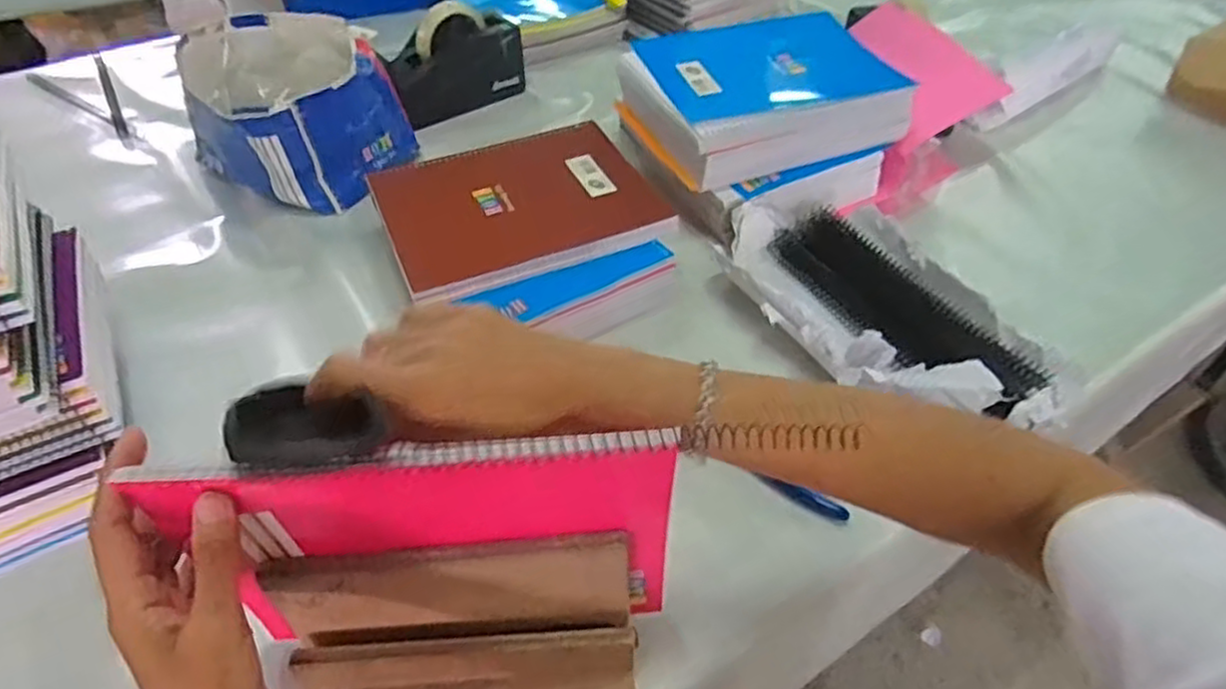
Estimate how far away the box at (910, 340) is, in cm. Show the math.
Opposite edges: (756, 204), (1025, 428)
Physical size ≈ 31.9 cm
Size in pixels = √((1025 - 756)² + (428 - 204)²) = 350 px
Focal length ≈ 720 px
Distance = focal length · physical size / size in pixels = 720 · 31.9 / 350 = 65.6 cm
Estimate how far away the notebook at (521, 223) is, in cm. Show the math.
Opposite edges: (392, 249), (643, 176)
Physical size ≈ 25.5 cm
Size in pixels = √((643 - 392)² + (249 - 176)²) = 261 px
Distance = focal length · physical size / size in pixels = 720 · 25.5 / 261 = 70.3 cm
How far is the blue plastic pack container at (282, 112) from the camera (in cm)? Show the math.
Opposite edges: (188, 115), (408, 117)
Physical size ≈ 25.8 cm
Size in pixels = √((408 - 188)² + (117 - 115)²) = 220 px
Distance = focal length · physical size / size in pixels = 720 · 25.8 / 220 = 84.4 cm
